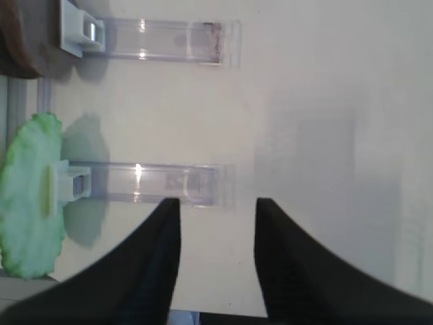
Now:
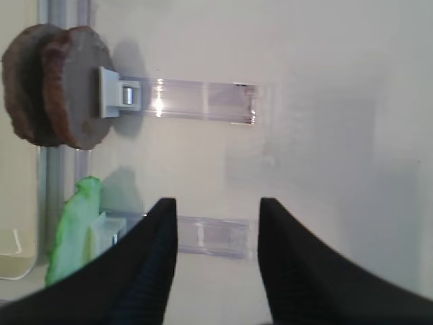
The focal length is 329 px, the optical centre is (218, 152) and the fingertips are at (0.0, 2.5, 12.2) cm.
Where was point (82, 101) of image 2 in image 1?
[39, 21]
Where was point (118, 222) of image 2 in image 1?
[81, 170]
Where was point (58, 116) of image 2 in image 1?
[11, 26]
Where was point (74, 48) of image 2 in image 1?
out of view
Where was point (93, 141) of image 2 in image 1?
[51, 71]
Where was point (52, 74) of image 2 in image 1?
out of view
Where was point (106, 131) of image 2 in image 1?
[67, 68]
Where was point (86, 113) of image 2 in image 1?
[43, 36]
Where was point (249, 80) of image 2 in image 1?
[216, 18]
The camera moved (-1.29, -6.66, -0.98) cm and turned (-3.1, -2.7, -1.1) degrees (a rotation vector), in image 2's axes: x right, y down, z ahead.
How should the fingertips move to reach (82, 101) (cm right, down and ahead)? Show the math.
Match in image 1: (39, 21)
Lens distortion: small
Corrected for the turn = (39, 21) rotated by (3.1, 2.7, 1.1) degrees = (57, 0)
Disparity in y = 0 - 101 = -101 px
Pixels from centre = 0 - 152 = -152 px
Depth = (focal length * move down - pixels from centre * move ahead) / disparity = (329 * (-6.66) - (-152) * (-0.98)) / (-101) = (-2191.14 - 148.96) / (-101) = -2340.1 / (-101) = 23.2 cm
Right of the camera = (x - centre x) * depth / focal length = (82 - 218) * 23.2 / 329 = -9.6 cm
Down from the camera = (y - centre y) * depth / focal length = (101 - 152) * 23.2 / 329 = -3.6 cm
From the fingertips = (right, down, depth) - fingertips = (-9.6, -3.6, 23.2) - (0.0, 2.5, 12.2) = (-9.6, -6.1, 11.0) cm
Is that point where the fingertips would close? no
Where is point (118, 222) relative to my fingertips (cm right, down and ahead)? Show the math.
Match in image 1: (81, 170)
Lens distortion: small
Corrected for the turn = (81, 170) rotated by (3.1, 2.7, 1.1) degrees = (99, 150)
Disparity in y = 150 - 222 = -72 px
Pixels from centre = 150 - 152 = -2 px
Depth = (focal length * move down - pixels from centre * move ahead) / disparity = (329 * (-6.66) - (-2) * (-0.98)) / (-72) = (-2191.14 - 1.96) / (-72) = -2193.1 / (-72) = 30.5 cm
Right of the camera = (x - centre x) * depth / focal length = (118 - 218) * 30.5 / 329 = -9.3 cm
Down from the camera = (y - centre y) * depth / focal length = (222 - 152) * 30.5 / 329 = 6.5 cm
From the fingertips = (right, down, depth) - fingertips = (-9.3, 6.5, 30.5) - (0.0, 2.5, 12.2) = (-9.3, 4.0, 18.3) cm
Is that point where the fingertips would close? no
